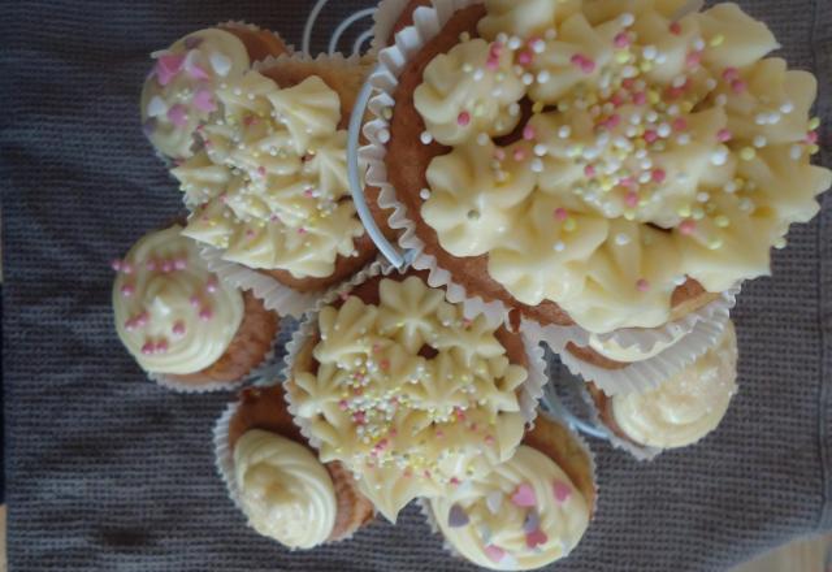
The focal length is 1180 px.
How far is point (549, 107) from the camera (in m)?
0.27
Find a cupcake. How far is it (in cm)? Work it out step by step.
Position in the image: (280, 176)
Endpoints: (280, 308), (282, 59)
Size in the image = sqrt((282 - 280)^2 + (308 - 59)^2) = 249 px
Physical size: about 6.7 cm
Depth = focal length * physical size / size in the image = 1180 * 6.7 / 249 = 31.8 cm
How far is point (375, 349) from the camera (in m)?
0.32
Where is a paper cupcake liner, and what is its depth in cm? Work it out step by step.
Position in the image: (349, 286)
Endpoints: (294, 333), (544, 372)
Size in the image = sqrt((544 - 294)^2 + (372 - 333)^2) = 253 px
Physical size: about 7.0 cm
Depth = focal length * physical size / size in the image = 1180 * 7.0 / 253 = 32.6 cm
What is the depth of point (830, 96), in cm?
42.4
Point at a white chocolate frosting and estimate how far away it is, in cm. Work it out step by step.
Position in the image: (408, 394)
Endpoints: (320, 334), (507, 456)
Size in the image = sqrt((507 - 320)^2 + (456 - 334)^2) = 223 px
Physical size: about 6.0 cm
Depth = focal length * physical size / size in the image = 1180 * 6.0 / 223 = 31.7 cm
